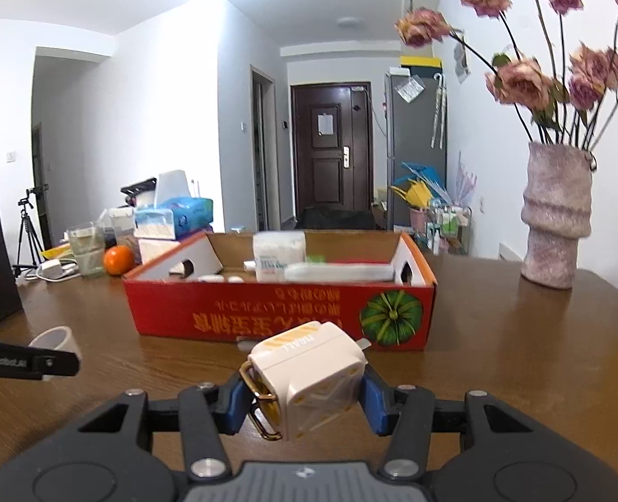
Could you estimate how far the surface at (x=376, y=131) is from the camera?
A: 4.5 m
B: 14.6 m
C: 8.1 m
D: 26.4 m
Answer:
A
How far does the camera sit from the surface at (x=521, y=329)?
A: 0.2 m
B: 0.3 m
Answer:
B
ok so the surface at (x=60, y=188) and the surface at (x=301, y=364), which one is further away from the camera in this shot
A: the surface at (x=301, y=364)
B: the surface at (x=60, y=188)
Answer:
B
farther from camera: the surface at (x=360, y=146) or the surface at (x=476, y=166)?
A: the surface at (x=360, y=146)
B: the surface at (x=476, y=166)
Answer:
A
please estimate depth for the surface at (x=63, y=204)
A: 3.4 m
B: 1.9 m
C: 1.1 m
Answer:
A
